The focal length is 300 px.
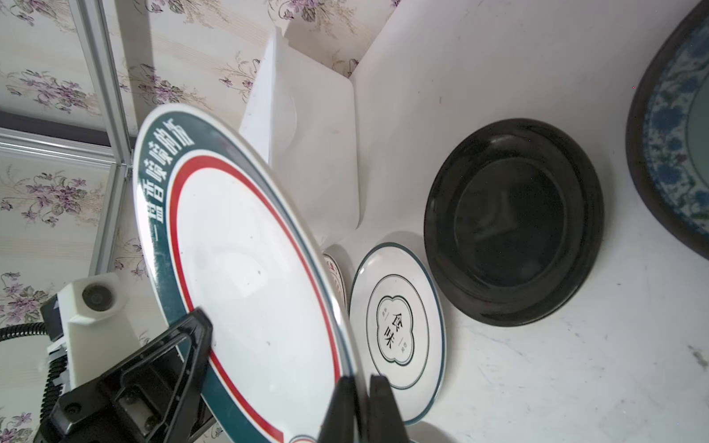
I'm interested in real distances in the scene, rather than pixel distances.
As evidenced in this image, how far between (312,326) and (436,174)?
0.715ft

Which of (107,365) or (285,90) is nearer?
(107,365)

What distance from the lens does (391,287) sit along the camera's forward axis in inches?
14.03

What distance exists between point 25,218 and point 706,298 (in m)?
1.005

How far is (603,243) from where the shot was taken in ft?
0.601

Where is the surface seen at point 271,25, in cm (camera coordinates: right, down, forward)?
(-13.9, -30.9, 50.4)

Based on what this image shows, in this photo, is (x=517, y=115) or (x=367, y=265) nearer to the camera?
(x=517, y=115)

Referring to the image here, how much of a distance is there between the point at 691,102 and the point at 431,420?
29.6 cm

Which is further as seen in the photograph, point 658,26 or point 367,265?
point 367,265

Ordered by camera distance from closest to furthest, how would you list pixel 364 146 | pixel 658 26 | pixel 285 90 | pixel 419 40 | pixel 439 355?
pixel 658 26 < pixel 439 355 < pixel 419 40 < pixel 285 90 < pixel 364 146

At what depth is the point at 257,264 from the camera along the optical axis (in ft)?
0.437

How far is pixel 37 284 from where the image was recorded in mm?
624

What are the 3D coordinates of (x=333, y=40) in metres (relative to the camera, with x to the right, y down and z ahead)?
(-0.035, -0.294, 0.517)

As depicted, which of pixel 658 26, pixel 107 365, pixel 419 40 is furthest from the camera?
pixel 419 40

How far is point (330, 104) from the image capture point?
0.455 meters

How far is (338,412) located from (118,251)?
0.834 metres

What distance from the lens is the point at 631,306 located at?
0.554 ft

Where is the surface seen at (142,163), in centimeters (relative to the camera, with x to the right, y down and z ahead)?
(-10.9, -2.8, 15.4)

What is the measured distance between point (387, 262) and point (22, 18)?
697 mm

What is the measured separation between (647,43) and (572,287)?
0.144 m

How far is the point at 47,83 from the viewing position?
61.3 cm

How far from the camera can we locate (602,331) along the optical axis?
7.07 inches

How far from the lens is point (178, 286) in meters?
0.196
